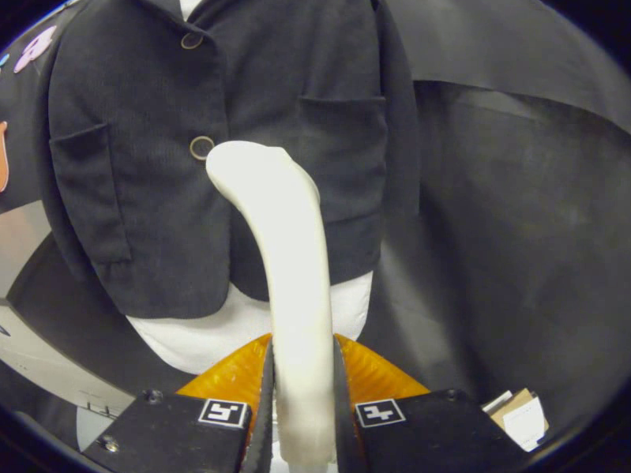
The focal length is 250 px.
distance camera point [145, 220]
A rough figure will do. 205 millimeters
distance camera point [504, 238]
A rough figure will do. 391 millimeters
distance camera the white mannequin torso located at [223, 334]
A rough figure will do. 292 millimeters
